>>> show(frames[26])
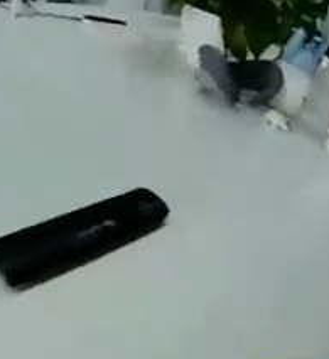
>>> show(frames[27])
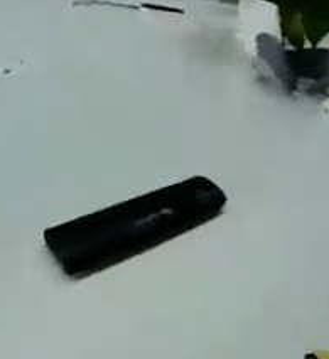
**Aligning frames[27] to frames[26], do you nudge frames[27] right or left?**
left

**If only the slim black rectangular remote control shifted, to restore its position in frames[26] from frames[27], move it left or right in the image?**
left

